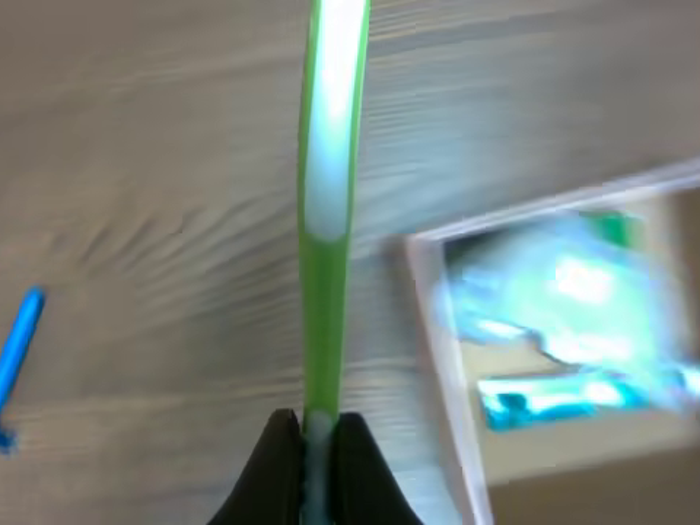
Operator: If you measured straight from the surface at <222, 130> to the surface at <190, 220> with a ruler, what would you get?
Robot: 6.6 centimeters
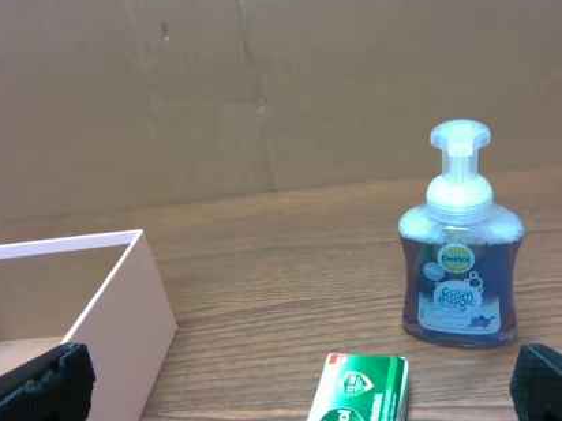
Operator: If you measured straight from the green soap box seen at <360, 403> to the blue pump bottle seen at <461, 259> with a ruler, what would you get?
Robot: 11.0 centimeters
